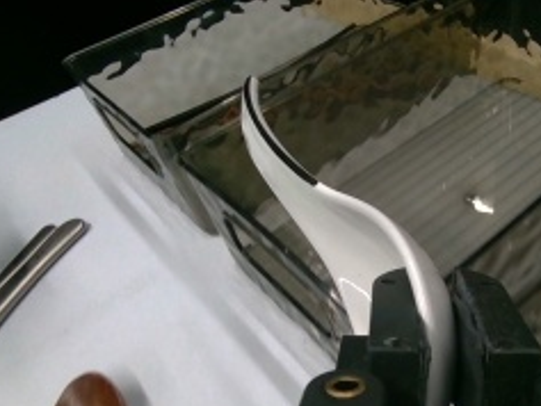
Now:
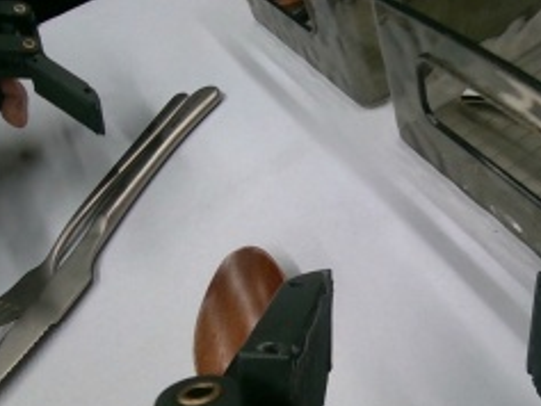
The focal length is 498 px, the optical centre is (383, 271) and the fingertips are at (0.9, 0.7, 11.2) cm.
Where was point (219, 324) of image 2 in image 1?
out of view
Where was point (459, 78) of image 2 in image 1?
[248, 234]
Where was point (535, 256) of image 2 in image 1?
[330, 360]
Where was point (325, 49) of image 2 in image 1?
[172, 190]
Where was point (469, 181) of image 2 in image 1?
[280, 302]
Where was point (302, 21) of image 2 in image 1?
[152, 166]
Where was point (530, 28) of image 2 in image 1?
[344, 165]
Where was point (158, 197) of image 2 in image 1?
[19, 324]
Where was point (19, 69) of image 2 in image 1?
out of view
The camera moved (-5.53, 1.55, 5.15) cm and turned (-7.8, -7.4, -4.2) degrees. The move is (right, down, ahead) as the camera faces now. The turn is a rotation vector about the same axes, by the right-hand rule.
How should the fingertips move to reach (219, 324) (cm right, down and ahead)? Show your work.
Same point in image 1: out of view, so can't triangulate
Estimated depth: about 18.5 cm
Right of the camera = (x - centre x) * depth / focal length = (219 - 383) * 18.5 / 498 = -6.1 cm
Down from the camera = (y - centre y) * depth / focal length = (324 - 271) * 18.5 / 498 = 2.0 cm
Offset = (right, down, depth) - fingertips = (-6.1, 2.0, 18.5) - (0.9, 0.7, 11.2) = (-7.0, 1.3, 7.3) cm
Between the fingers? no
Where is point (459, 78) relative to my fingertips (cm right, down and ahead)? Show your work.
Same point in image 1: (248, 234)
Lens distortion: small
Corrected for the turn = (248, 234) rotated by (7.8, 7.4, 4.2) degrees = (319, 159)
Shift in x = 319 - 459 = -140 px
Pixels from centre = 319 - 383 = -64 px
Depth = (focal length * move right - pixels from centre * move ahead) / shift = (498 * (-5.53) - (-64) * 5.15) / (-140) = (-2753.94 - (-329.6)) / (-140) = -2424.34 / (-140) = 17.3 cm
Right of the camera = (x - centre x) * depth / focal length = (459 - 383) * 17.3 / 498 = 2.6 cm
Down from the camera = (y - centre y) * depth / focal length = (78 - 271) * 17.3 / 498 = -6.7 cm
Offset = (right, down, depth) - fingertips = (2.6, -6.7, 17.3) - (0.9, 0.7, 11.2) = (1.7, -7.4, 6.1) cm
Between the fingers? no
